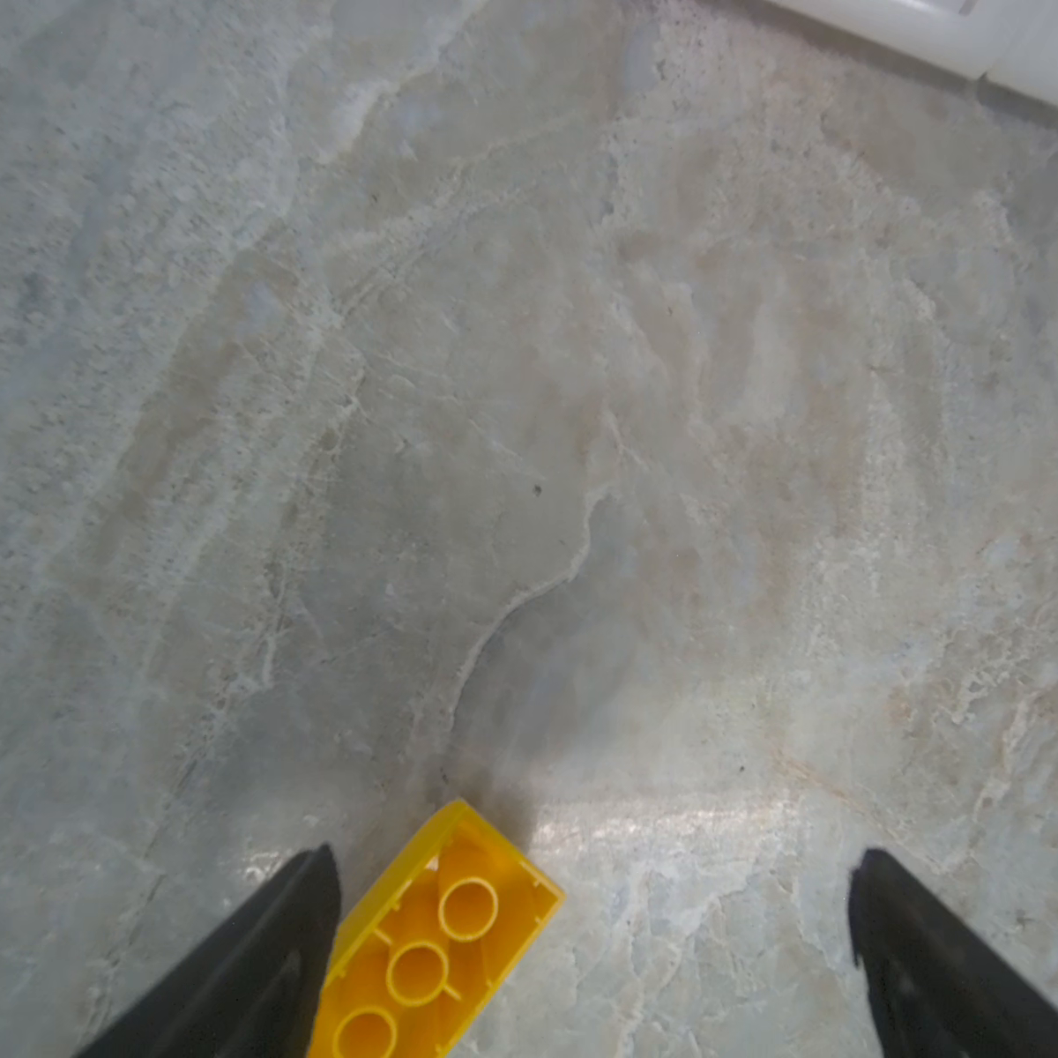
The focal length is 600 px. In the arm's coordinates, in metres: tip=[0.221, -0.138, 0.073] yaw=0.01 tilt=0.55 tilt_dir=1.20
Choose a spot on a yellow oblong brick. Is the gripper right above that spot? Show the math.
Yellow oblong brick: pixel (436, 944)
Where the gripper would land: (532, 755)
Gap right in the image: about -0.024 m
Gap up in the image: about -0.031 m
Image right, in the arm's axes = (cos(yaw), sin(yaw)) = (cos(0.01), sin(0.01)) = (1.000, 0.010)
Image up, in the arm's axes = (-sin(yaw), cos(yaw)) = (-0.010, 1.000)
Move = gap right * image right + gap up * image up = -0.024 * (1.000, 0.010) + (-0.031) * (-0.010, 1.000) = (-0.024, -0.031) m
New position = tip + move = (0.221, -0.138) + (-0.024, -0.031) = (0.197, -0.169) m
Length of the move = sqrt((-0.024)^2 + (-0.031)^2) = 0.039 m
Lined up (within 0.02 m)? 0.039 >= 0.02, so no
